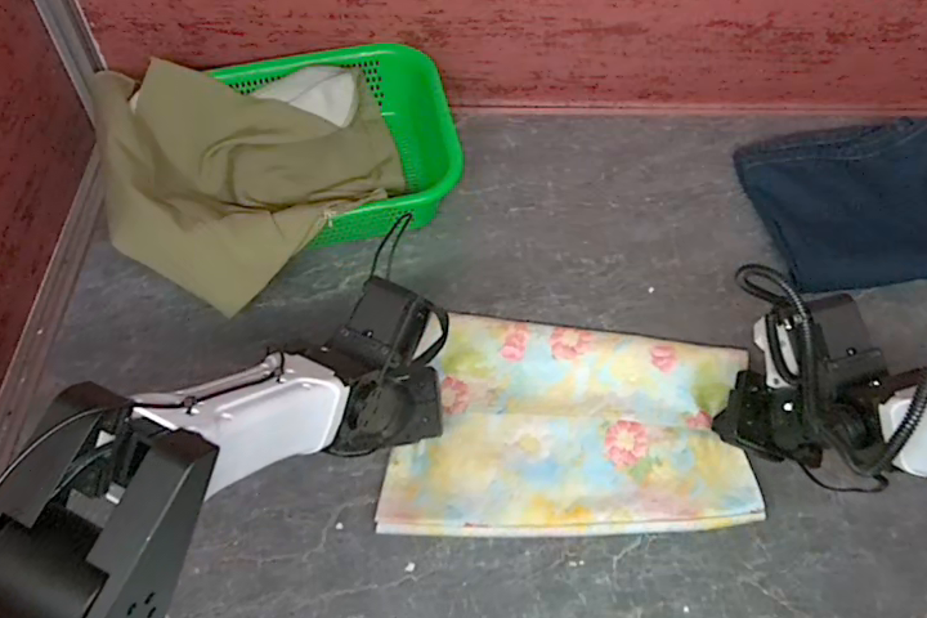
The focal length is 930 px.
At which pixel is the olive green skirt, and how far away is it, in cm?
(215, 186), 114.1 cm
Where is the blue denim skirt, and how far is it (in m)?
(845, 205), 1.124 m
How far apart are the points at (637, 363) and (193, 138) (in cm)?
60.1
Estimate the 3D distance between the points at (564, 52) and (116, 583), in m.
0.869
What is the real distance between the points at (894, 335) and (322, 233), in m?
0.639
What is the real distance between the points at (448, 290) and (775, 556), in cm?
44.0
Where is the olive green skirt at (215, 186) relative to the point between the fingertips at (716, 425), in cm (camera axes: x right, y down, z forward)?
-57.3, -24.8, 18.7
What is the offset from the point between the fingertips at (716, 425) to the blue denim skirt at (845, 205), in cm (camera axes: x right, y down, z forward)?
19.2, -22.5, 17.0
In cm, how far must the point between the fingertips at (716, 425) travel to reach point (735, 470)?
6.8
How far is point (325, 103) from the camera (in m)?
1.171
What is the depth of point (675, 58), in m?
1.200
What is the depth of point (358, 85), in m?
1.144
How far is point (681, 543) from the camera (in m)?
0.880
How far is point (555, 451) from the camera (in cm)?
92.1
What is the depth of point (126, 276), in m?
1.070
